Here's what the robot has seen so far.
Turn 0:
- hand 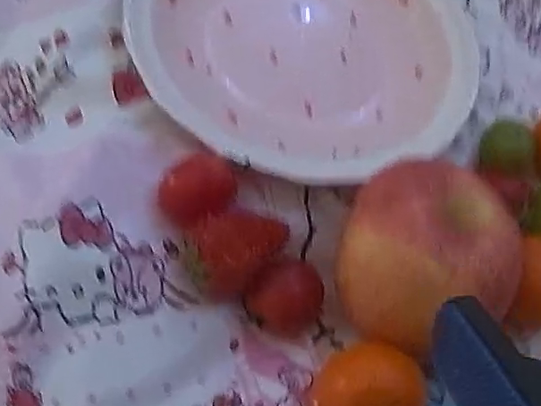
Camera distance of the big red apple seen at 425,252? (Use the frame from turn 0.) Approx. 180 millimeters.
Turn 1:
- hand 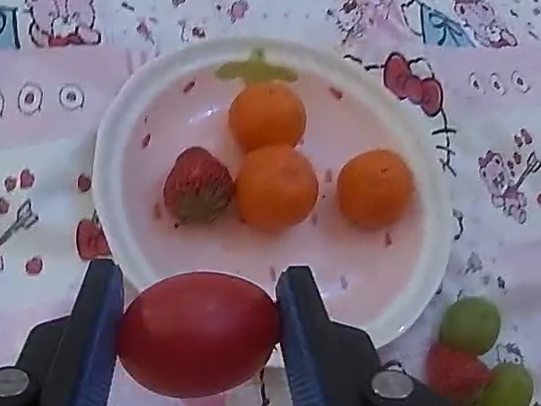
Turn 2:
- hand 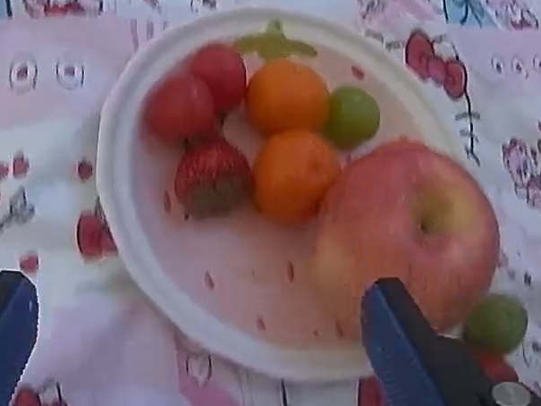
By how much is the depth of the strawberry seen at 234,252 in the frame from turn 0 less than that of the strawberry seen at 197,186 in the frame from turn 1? 56 millimeters.
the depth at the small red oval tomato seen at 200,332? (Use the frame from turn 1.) Approx. 106 millimeters.
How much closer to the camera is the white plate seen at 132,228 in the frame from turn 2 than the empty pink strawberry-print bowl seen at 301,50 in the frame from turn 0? 79 millimeters.
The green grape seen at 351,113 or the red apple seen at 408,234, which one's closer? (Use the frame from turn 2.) The red apple.
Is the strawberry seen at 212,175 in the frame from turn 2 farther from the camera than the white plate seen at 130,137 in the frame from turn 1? No.
